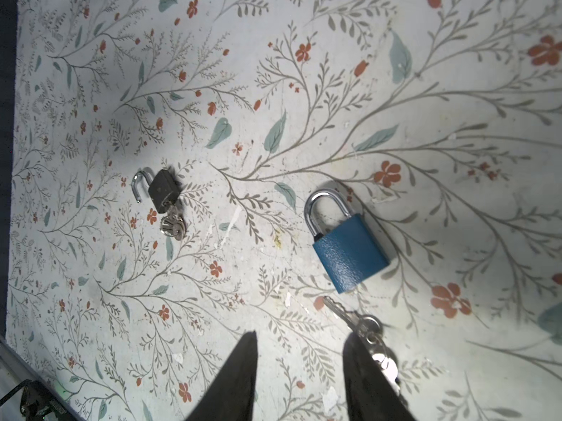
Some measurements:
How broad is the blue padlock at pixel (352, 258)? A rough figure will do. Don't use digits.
Four centimetres.
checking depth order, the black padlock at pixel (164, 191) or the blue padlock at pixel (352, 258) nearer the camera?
The blue padlock.
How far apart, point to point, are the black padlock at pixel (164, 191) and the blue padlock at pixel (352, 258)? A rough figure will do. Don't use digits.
Nineteen centimetres.
